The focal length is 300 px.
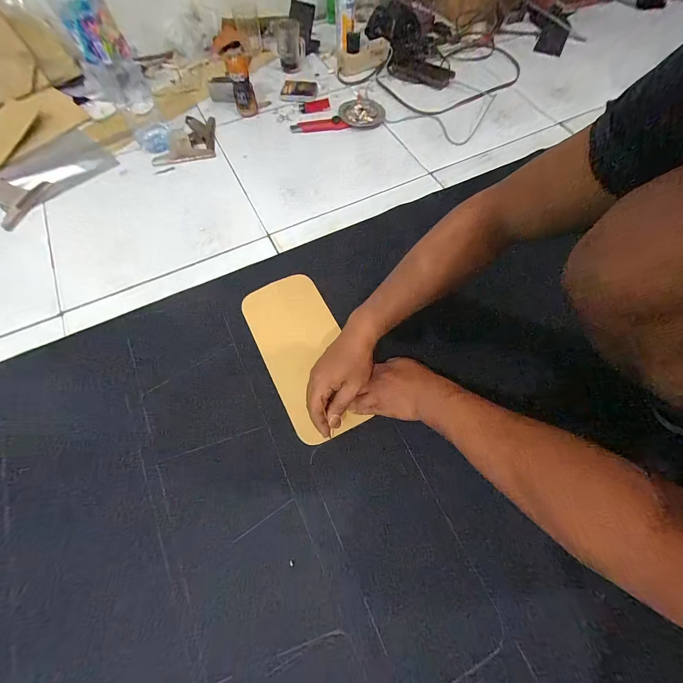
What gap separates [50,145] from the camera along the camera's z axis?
0.730 metres

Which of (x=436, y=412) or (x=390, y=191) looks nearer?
(x=436, y=412)

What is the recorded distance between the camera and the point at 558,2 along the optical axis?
0.999 meters

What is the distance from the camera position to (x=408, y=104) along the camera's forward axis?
2.538 feet

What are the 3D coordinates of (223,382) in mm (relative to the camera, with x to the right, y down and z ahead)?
(-198, 69, 495)

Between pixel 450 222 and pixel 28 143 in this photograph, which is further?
pixel 28 143

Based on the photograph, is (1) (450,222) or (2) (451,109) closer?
(1) (450,222)

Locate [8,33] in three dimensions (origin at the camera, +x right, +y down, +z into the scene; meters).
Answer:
(-0.798, -0.737, 0.707)

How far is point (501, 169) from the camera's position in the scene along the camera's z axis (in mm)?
667

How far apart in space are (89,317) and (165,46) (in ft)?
3.380

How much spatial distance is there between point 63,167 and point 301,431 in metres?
0.835

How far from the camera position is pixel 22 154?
711 mm

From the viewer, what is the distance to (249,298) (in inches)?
21.38

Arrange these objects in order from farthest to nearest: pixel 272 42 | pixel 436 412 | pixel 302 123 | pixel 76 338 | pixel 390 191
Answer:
pixel 272 42
pixel 302 123
pixel 390 191
pixel 76 338
pixel 436 412

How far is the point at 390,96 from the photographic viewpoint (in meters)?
0.784

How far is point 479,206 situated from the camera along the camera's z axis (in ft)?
1.130

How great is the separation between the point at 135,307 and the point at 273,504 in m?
0.432

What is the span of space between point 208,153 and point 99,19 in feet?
0.817

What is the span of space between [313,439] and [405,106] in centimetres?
83.6

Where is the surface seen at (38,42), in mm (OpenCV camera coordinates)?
(-756, -744, 737)

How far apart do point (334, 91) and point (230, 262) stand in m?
0.613

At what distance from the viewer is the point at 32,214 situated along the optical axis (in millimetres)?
630

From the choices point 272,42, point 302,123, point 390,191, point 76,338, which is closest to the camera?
point 76,338
